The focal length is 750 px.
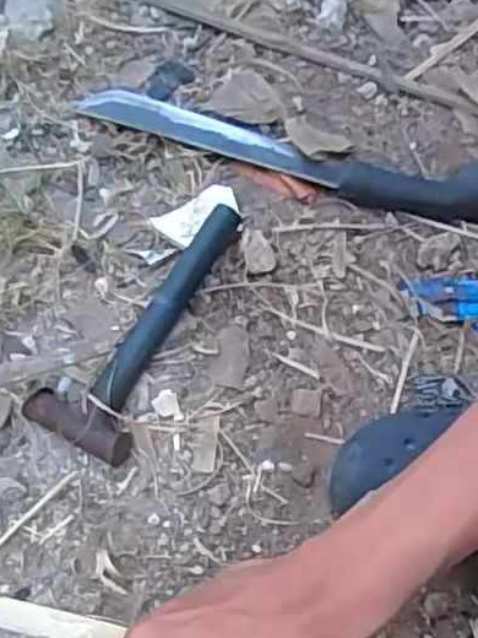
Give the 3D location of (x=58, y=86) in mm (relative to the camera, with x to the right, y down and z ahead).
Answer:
(-177, -223, 751)

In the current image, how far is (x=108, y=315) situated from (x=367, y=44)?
1.387 ft

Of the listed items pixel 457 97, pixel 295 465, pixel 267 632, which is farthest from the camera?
pixel 457 97

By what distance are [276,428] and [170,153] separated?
0.290 metres

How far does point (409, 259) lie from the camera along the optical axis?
0.679 meters

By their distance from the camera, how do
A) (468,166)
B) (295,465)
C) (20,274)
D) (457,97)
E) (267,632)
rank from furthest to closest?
(457,97)
(468,166)
(20,274)
(295,465)
(267,632)

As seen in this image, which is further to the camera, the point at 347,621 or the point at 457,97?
the point at 457,97

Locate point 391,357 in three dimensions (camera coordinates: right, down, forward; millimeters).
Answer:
(122, 33, 619)

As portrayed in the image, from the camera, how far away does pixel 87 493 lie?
21.58 inches

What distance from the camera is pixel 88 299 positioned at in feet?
2.046

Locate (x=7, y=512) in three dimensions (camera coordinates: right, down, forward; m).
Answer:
(-0.170, 0.142, 0.530)

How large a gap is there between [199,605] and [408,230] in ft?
1.397

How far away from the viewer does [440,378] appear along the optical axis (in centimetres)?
61.6

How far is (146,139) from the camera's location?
0.719 meters

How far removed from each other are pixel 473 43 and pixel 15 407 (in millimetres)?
598

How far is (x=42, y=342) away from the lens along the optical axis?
607mm

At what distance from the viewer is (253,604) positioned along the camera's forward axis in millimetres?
364

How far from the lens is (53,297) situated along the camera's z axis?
624mm

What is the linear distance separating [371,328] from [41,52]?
0.433m

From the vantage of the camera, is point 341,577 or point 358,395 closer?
point 341,577

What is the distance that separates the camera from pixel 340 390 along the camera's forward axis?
0.598 meters

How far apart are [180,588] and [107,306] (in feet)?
0.782

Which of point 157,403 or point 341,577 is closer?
point 341,577
